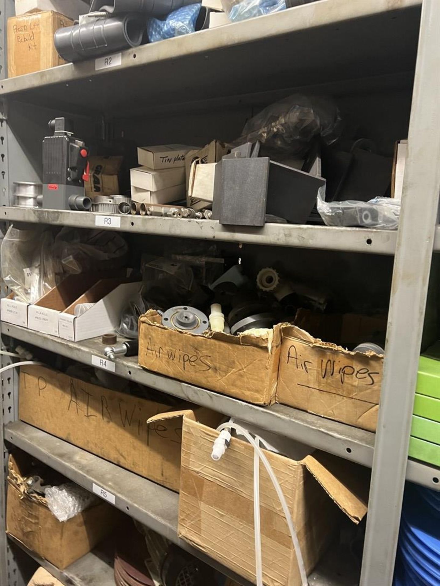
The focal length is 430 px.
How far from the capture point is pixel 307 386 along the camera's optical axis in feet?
2.66

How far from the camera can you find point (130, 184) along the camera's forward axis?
118 centimetres

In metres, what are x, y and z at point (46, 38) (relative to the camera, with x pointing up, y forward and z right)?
(0.69, 1.15, -0.47)

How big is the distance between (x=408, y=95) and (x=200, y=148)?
0.54 meters

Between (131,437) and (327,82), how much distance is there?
107 centimetres

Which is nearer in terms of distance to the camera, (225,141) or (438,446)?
(438,446)

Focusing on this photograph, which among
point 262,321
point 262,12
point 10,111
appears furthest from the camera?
point 10,111

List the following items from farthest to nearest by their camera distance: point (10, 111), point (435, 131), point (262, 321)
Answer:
point (10, 111), point (262, 321), point (435, 131)

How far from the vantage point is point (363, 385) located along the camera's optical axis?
29.2 inches

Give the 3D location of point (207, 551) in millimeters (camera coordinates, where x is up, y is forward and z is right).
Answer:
(-557, 917, -27)

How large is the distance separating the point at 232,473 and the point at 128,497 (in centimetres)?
40

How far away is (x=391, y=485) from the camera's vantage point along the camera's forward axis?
68 cm

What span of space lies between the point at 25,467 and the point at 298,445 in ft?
3.40

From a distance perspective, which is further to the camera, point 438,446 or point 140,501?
point 140,501

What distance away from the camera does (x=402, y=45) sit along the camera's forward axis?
2.71ft

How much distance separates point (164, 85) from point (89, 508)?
129 cm

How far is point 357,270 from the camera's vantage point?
1.14 meters

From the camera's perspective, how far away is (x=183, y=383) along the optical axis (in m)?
0.94

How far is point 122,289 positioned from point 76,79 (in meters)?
0.56

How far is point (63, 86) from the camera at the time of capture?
46.9 inches

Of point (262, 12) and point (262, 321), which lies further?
point (262, 321)

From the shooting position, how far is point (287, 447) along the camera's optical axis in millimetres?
898

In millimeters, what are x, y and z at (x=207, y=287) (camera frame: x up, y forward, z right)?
(16, 1205, -36)
